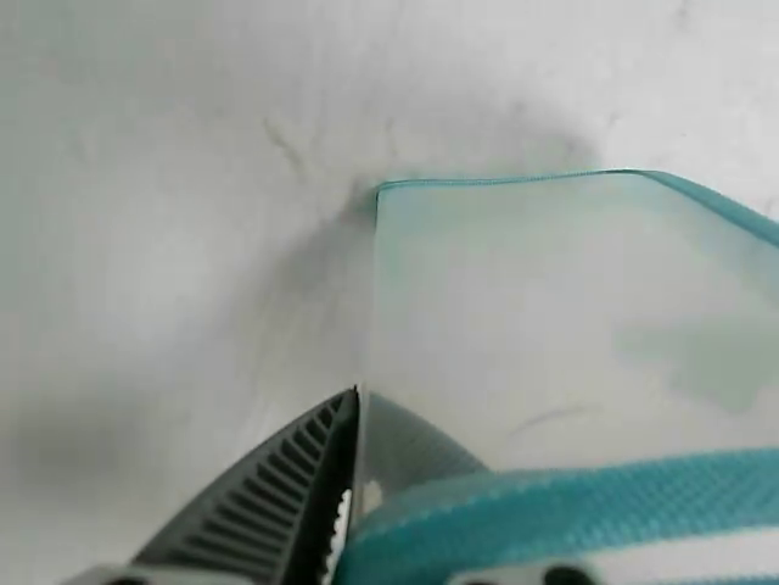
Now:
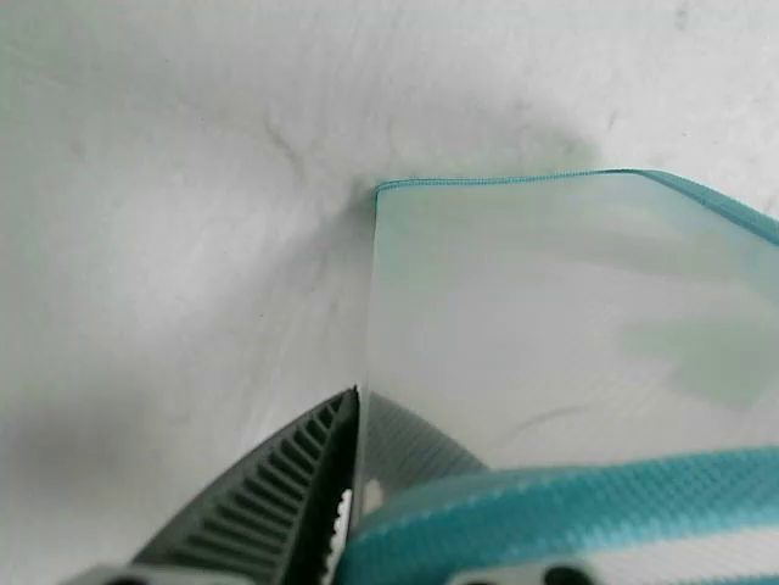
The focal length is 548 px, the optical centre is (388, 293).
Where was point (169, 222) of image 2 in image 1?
[168, 222]
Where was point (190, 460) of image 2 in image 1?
[190, 461]
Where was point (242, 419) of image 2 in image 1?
[242, 420]
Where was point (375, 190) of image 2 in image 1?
[376, 190]
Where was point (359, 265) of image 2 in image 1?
[359, 265]
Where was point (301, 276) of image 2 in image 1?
[300, 276]
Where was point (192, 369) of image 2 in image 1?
[192, 370]
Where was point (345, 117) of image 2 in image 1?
[344, 117]
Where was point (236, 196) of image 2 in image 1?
[236, 197]
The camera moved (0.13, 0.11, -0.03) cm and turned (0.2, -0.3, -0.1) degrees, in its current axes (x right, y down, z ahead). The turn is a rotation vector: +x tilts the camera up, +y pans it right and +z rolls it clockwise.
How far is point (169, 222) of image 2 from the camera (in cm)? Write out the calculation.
In image 1: (168, 222)
Lens distortion: small
Corrected for the turn = (168, 222) rotated by (-0.2, 0.3, 0.1) degrees = (172, 224)
Parallax in x = 172 - 169 = 3 px, too small to triangulate
Depth ≈ 25.8 cm
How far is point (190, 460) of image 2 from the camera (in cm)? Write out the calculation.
In image 1: (190, 461)
Lens distortion: small
Corrected for the turn = (190, 461) rotated by (-0.2, 0.3, 0.1) degrees = (193, 462)
Parallax in x = 193 - 190 = 3 px, too small to triangulate
Depth ≈ 26.9 cm
